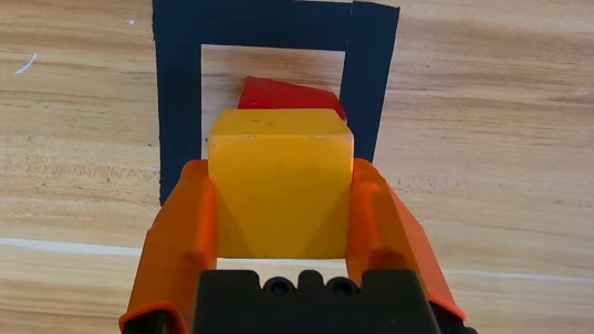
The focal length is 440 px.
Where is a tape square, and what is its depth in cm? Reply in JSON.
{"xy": [176, 97], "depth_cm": 19.7}
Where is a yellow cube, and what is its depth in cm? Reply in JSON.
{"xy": [281, 183], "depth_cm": 12.1}
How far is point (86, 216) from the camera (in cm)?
22.4
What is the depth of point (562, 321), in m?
0.240
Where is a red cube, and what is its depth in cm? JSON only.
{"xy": [288, 93], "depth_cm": 18.0}
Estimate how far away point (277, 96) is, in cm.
17.5
